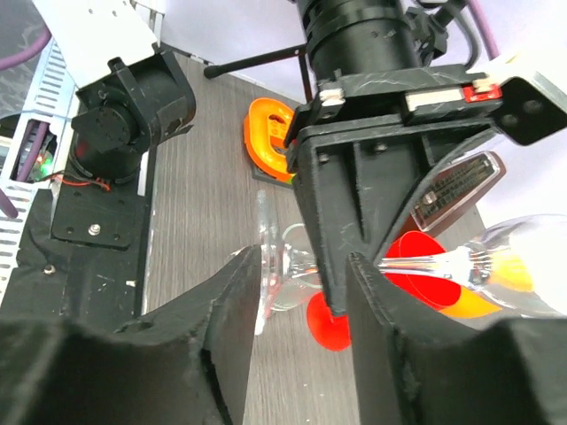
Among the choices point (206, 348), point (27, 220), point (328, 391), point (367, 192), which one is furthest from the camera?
point (328, 391)

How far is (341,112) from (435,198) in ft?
1.437

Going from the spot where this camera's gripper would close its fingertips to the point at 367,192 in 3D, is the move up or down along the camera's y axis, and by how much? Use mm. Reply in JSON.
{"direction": "up", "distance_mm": 27}

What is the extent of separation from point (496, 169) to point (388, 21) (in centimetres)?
39.4

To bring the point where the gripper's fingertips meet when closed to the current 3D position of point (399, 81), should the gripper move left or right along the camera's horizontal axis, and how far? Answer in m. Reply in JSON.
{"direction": "right", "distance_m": 0.046}

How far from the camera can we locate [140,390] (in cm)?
5.1

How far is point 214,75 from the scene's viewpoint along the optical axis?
23.31 inches

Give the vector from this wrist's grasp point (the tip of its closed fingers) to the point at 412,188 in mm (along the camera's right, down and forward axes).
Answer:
(57, -29, 37)

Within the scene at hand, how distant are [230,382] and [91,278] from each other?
323mm

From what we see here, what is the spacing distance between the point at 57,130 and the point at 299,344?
35.5 centimetres

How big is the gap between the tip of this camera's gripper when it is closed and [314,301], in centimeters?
34.6

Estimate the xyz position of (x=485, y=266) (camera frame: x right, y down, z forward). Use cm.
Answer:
(10.4, 2.8, 18.9)

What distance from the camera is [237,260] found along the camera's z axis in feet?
0.420

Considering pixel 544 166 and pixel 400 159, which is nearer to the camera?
pixel 400 159

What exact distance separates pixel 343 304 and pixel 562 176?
0.770 m

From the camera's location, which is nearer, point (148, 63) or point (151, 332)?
point (151, 332)

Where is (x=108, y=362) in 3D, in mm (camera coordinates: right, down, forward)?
(-19, 16, 43)

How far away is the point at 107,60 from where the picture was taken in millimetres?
307

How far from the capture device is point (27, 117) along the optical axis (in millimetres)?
414

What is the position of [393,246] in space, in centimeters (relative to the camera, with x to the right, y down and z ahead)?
(11.0, 3.4, 37.2)

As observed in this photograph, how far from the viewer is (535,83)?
18.8 cm

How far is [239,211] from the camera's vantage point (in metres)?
0.496

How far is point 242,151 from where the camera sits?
55.4 cm

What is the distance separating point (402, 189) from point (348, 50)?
75mm

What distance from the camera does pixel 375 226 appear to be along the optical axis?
18.3 centimetres

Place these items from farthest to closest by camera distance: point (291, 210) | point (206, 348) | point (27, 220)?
point (291, 210) > point (27, 220) > point (206, 348)

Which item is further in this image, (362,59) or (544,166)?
(544,166)
